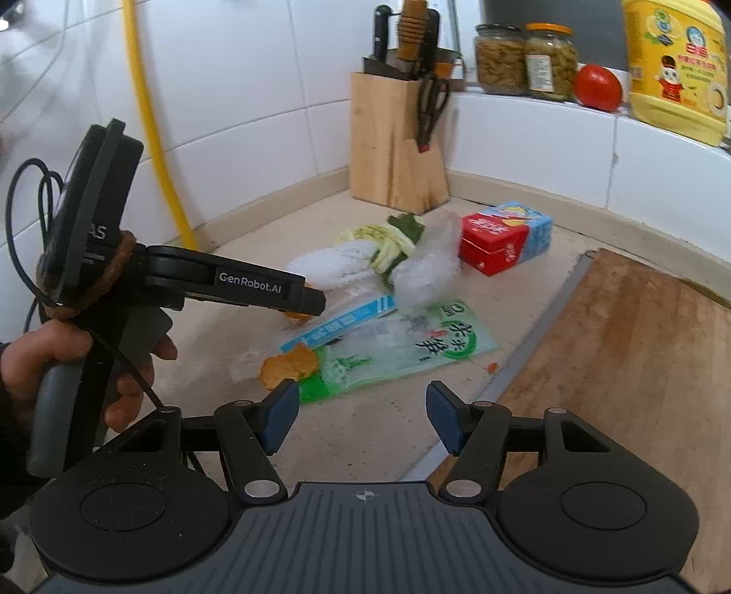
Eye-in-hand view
(1) Which is the more faraway one, the point at column 183, row 66 or the green packet at column 411, row 347?
Solution: The point at column 183, row 66.
(2) Camera distance of the point at column 384, row 289 in cm?
Solution: 32.9 centimetres.
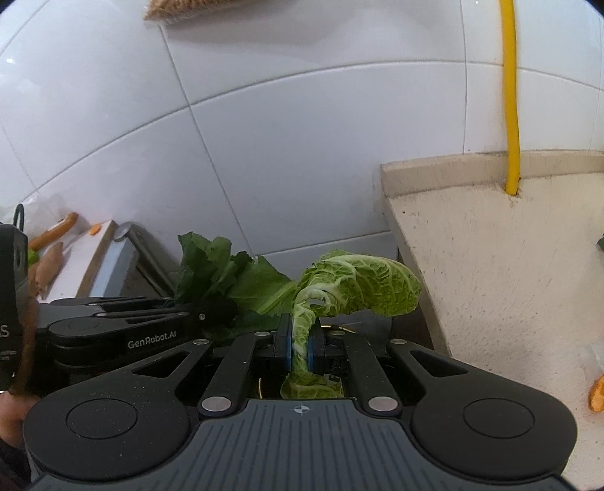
(3) Which is the more faraway one, the beige counter at column 509, row 245 or the pale green cabbage leaf at column 362, row 281?
Solution: The beige counter.
(4) Camera distance of the point at column 453, row 292 in cm?
Solution: 23.4 centimetres.
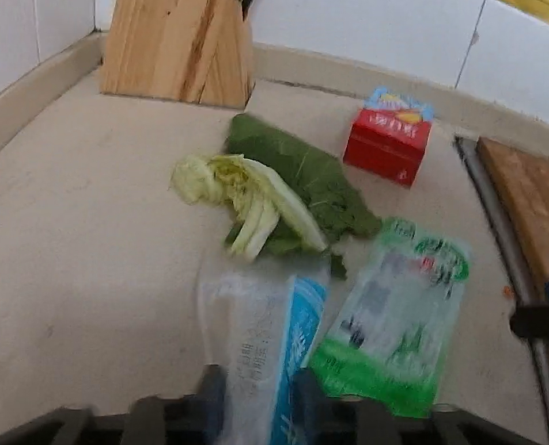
(5) Which is the more faraway one, the counter at column 26, row 281 or the point at column 492, row 302?
Solution: The point at column 492, row 302.
(6) Camera distance of the point at column 131, row 184 in cm?
Solution: 30.6 centimetres.
